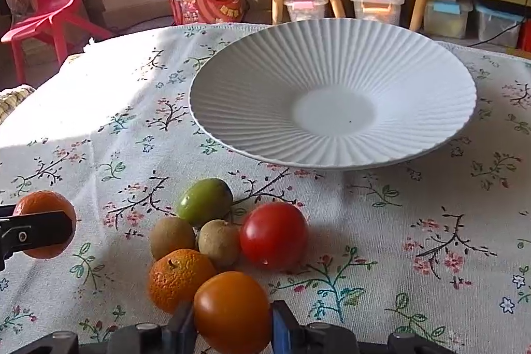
Pick the nearer of the plate and the red tomato near (274,231). Reply in plain English.
Answer:
Should be the red tomato.
Determine whether the red tomato near (274,231) is narrower than 20 mm. (yes/no)
Answer:
No
Okay, the rough orange near (176,276) versus the orange tomato near (230,304): which one's closer to the camera? Reply in plain English.
Answer:
The orange tomato is closest.
I'd like to know the distance between the orange tomato near (230,304) and the rough orange near (176,276). Reply in plain English.
Answer:
Looks like 66 mm.
